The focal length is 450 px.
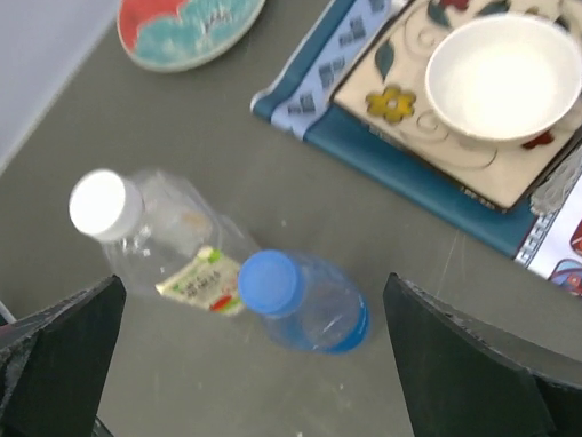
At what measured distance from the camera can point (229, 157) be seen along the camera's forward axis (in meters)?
0.512

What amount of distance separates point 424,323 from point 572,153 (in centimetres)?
37.2

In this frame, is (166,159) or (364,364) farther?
(166,159)

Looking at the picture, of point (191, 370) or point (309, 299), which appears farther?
point (191, 370)

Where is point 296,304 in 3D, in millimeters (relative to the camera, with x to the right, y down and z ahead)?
(3, 43, 225)

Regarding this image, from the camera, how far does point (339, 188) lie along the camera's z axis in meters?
0.465

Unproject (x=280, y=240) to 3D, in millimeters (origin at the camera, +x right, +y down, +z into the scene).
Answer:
(-11, 23, 466)

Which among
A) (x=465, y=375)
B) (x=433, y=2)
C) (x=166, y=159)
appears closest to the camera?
(x=465, y=375)

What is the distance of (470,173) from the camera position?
41.7 centimetres

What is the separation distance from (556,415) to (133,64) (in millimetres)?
634

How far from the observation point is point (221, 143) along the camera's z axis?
0.521 meters

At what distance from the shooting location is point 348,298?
0.964 ft

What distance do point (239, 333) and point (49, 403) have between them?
362 mm

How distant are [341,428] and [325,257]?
15.6 cm

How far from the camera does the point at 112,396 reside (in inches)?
18.32

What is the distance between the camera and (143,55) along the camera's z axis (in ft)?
1.869

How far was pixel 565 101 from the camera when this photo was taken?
1.172 feet

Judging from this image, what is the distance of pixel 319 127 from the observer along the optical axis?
1.573ft

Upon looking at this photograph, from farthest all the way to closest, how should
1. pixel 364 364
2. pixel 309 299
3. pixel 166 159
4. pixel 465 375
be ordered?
pixel 166 159 → pixel 364 364 → pixel 309 299 → pixel 465 375

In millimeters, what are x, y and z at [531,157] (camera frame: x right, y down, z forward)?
(210, -54, 404)

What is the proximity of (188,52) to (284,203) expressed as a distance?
24.4 cm

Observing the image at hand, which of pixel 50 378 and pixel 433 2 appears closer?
pixel 50 378

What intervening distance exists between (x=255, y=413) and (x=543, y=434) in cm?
38.9
